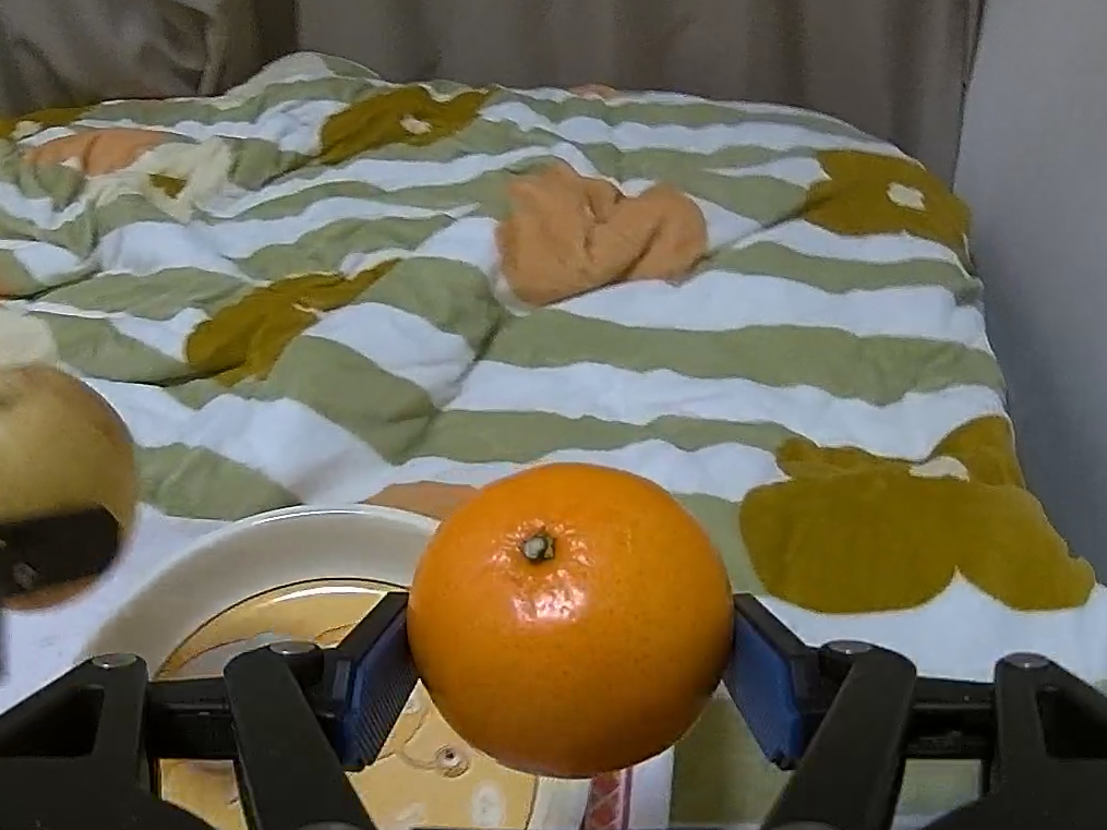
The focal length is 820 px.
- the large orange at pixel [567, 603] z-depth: 11.4 centimetres
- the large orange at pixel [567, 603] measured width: 5.0 centimetres
